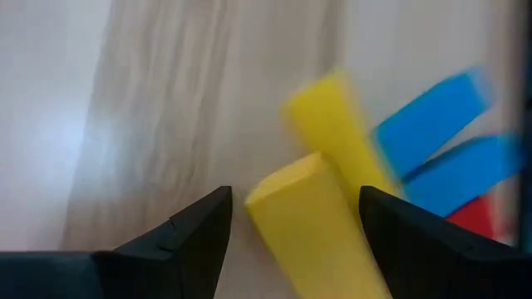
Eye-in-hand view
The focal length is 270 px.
To reach the blue block at (457,177), the hand has to go right.
For the TCP to aim directly at the red block at (470,217), the required in-plane correction is 9 centimetres to the right and 2 centimetres down.
The Euclidean distance from the gripper fingertips to the yellow block at (296,203) is 2 centimetres.
